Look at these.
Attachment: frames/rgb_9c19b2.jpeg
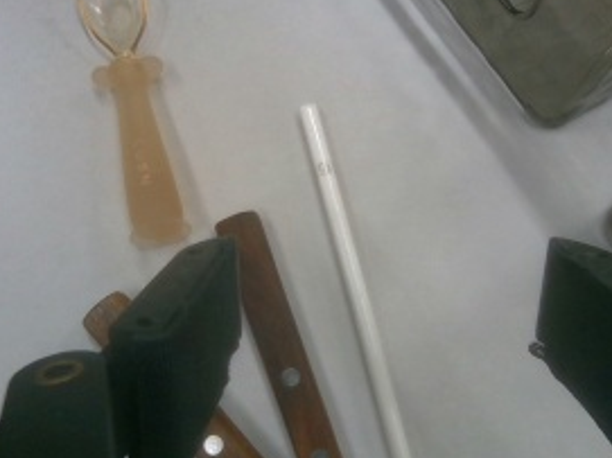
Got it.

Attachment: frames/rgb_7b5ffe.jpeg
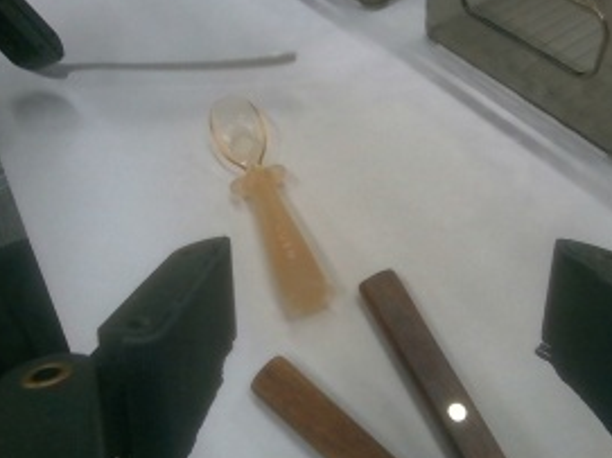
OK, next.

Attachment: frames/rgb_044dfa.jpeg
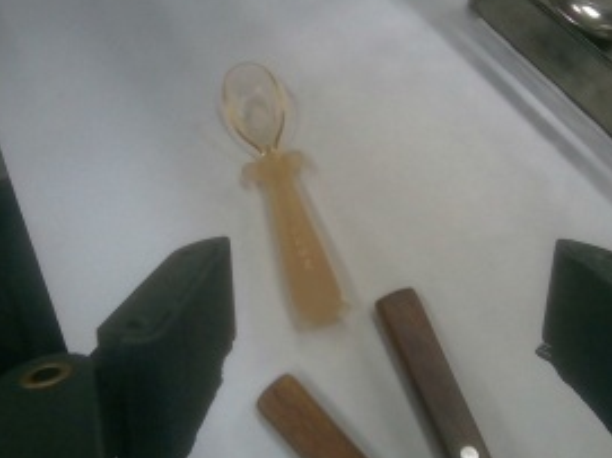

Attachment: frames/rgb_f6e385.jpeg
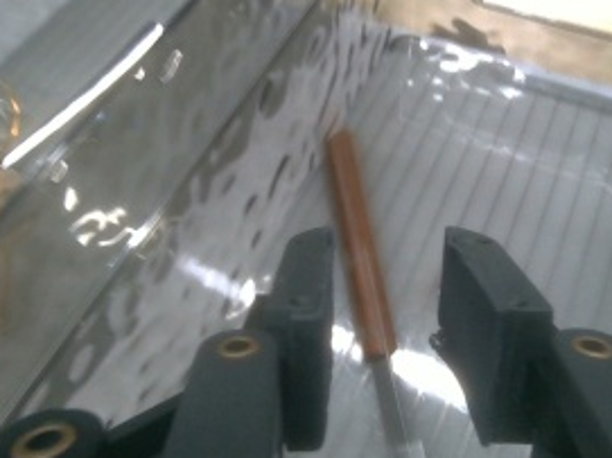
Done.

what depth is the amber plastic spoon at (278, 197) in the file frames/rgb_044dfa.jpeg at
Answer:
About 20.7 centimeters
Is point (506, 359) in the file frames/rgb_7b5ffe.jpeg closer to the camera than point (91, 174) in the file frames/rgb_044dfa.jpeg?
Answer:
Yep
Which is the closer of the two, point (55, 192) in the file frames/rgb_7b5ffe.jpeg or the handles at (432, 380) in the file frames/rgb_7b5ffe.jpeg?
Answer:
The handles at (432, 380) in the file frames/rgb_7b5ffe.jpeg
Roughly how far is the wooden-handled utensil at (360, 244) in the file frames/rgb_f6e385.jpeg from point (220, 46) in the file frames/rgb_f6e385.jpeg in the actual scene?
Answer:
About 9.5 centimeters
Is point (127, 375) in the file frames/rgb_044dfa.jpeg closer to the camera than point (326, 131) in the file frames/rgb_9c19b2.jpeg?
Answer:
Yep
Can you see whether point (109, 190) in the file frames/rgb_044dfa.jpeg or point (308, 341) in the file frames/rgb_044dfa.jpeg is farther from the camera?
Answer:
Point (109, 190) in the file frames/rgb_044dfa.jpeg
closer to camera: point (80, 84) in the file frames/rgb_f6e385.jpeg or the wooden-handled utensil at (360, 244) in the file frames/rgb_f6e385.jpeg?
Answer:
The wooden-handled utensil at (360, 244) in the file frames/rgb_f6e385.jpeg
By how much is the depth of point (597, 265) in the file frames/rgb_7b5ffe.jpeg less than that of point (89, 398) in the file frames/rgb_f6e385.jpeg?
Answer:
5.3 centimeters
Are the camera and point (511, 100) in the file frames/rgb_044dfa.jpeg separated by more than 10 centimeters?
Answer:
Yep
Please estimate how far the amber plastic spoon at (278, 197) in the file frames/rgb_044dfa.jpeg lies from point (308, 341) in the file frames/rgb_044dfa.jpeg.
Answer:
About 6.1 centimeters
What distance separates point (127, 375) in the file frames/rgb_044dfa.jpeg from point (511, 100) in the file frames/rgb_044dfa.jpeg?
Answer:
About 22.1 centimeters
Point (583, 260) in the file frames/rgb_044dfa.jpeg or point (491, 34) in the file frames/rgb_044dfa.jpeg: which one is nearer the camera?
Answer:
Point (583, 260) in the file frames/rgb_044dfa.jpeg
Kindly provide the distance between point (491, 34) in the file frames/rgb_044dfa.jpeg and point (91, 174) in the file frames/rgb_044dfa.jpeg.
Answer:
About 21.2 centimeters
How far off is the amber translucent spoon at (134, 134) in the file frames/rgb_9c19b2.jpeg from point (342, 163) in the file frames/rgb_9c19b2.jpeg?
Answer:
About 7.9 centimeters
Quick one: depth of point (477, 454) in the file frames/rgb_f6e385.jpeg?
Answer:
About 16.5 centimeters
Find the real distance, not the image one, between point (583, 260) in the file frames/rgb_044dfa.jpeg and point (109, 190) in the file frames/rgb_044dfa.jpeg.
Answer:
About 20.0 centimeters
